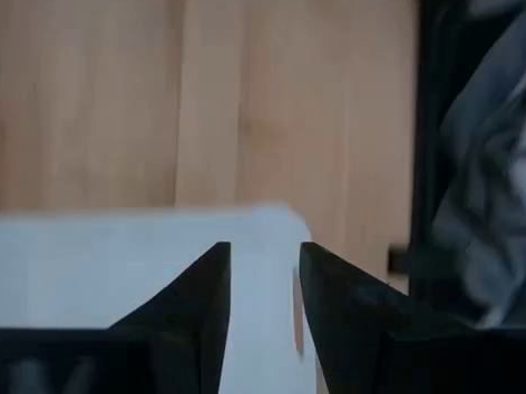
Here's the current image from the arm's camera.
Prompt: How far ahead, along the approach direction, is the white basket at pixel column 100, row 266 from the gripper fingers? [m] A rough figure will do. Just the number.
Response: 0.14

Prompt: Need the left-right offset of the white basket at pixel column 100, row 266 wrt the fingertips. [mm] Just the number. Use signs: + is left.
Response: 113

